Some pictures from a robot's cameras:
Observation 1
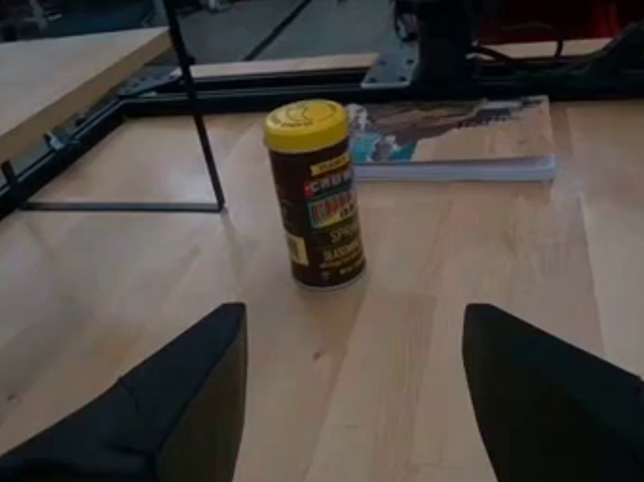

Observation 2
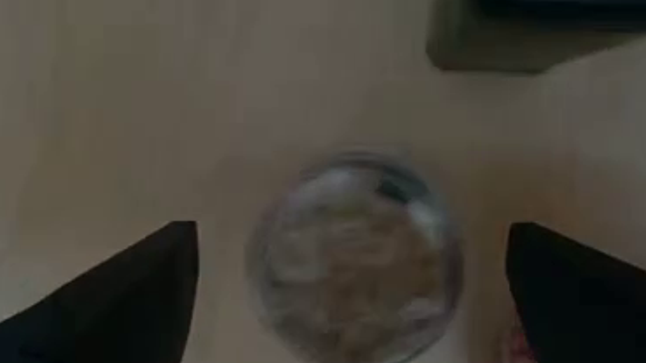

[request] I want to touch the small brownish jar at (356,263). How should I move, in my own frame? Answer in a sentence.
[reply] The displacement from the fingertips to the small brownish jar at (356,263) in the end-effector frame is 0.4 cm to the right, 2.4 cm down and 3.5 cm forward.
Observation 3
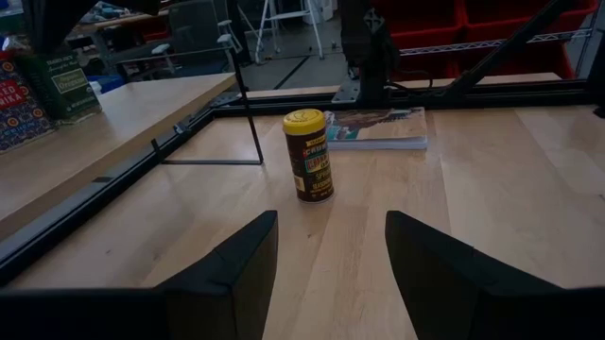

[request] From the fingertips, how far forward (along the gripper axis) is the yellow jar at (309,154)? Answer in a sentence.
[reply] For the fingertips to be even with the yellow jar at (309,154), the arm must advance 24.4 cm.
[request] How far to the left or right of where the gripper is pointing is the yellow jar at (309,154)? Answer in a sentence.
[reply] Compared with the fingertips, the yellow jar at (309,154) sits off to the side by 0.5 cm to the left.
